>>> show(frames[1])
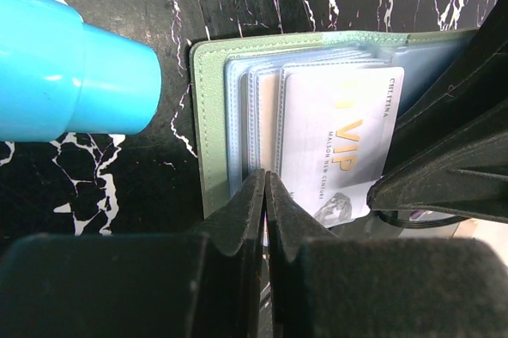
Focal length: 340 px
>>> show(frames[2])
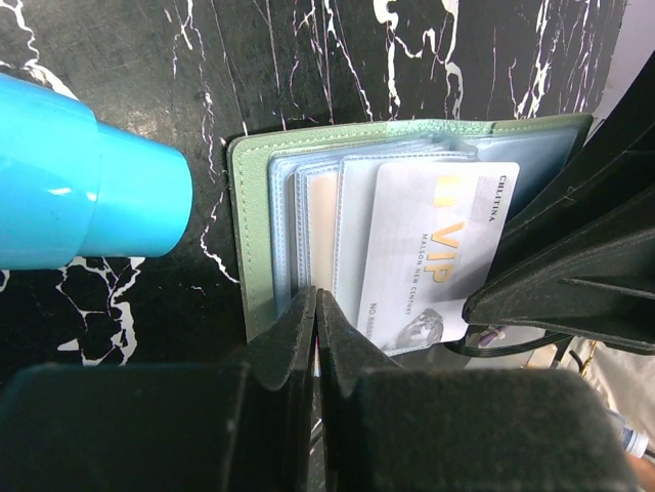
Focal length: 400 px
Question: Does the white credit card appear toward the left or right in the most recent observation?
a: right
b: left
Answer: a: right

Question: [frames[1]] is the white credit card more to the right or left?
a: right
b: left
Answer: a: right

